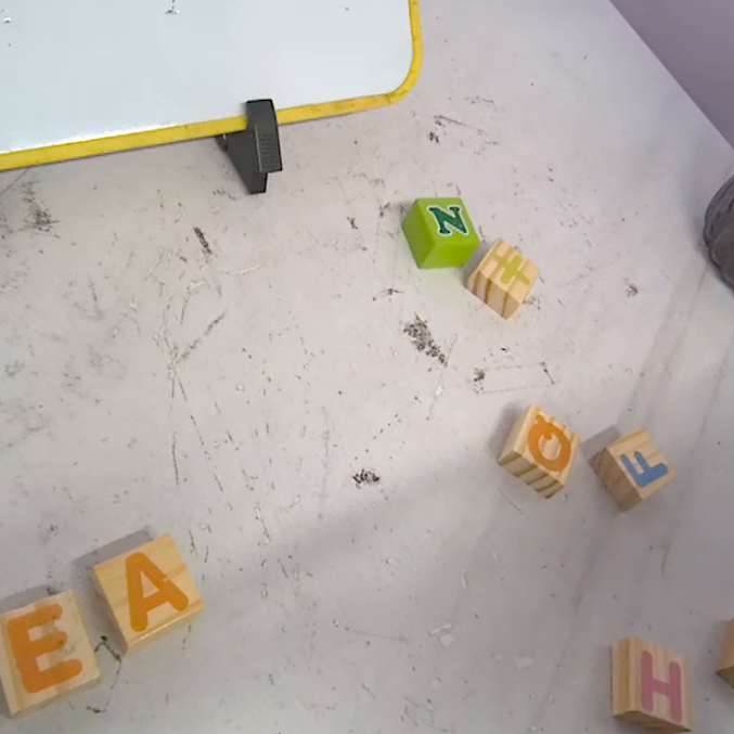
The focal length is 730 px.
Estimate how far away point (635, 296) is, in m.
0.436
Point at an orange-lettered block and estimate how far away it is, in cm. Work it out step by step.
Location: (145, 582)
Edges: (109, 610), (188, 572)
Span in the image = √((188 − 109)² + (610 − 572)²) = 88 px
Physical span ≈ 3.0 cm
Depth = focal length × physical span / span in the image = 730 × 3.0 / 88 = 24.9 cm
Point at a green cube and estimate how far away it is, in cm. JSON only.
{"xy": [441, 234], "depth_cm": 37.5}
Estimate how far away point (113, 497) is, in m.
0.284
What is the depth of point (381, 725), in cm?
27.9
